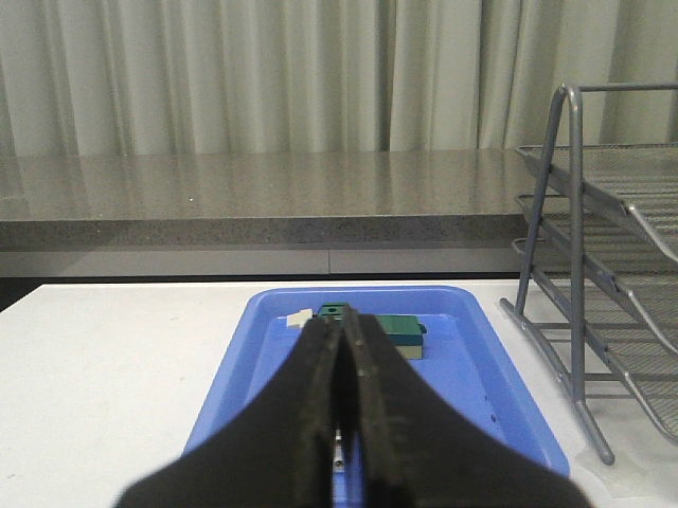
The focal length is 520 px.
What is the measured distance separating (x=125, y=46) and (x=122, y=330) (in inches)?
33.11

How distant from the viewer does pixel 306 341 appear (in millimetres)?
107

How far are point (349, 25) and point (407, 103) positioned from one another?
219 millimetres

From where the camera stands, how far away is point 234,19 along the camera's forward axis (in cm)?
119.5

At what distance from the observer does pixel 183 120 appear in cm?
128.7

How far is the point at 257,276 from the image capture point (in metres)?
0.76

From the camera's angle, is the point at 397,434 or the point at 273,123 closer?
the point at 397,434

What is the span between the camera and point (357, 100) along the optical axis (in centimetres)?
122.9

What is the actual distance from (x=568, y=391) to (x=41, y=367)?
1.683 feet

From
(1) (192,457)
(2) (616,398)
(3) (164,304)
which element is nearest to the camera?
(1) (192,457)

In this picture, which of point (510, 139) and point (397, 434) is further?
point (510, 139)

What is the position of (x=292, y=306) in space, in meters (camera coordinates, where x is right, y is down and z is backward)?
(-0.057, 0.092, -0.629)

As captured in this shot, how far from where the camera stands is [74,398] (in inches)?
19.28

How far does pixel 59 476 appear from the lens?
395 millimetres

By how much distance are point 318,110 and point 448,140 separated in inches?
12.49

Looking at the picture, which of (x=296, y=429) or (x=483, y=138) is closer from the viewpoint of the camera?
(x=296, y=429)

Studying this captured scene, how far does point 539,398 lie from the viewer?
47.0 centimetres

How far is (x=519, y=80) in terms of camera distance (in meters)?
1.19

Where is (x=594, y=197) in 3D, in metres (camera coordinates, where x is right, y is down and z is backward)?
(0.202, -0.026, -0.415)

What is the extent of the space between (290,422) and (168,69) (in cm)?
132.0

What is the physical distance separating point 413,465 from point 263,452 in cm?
1.9

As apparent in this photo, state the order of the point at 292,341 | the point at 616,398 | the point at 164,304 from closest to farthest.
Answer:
1. the point at 616,398
2. the point at 292,341
3. the point at 164,304

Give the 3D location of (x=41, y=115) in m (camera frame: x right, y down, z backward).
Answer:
(-0.729, -0.281, -1.281)
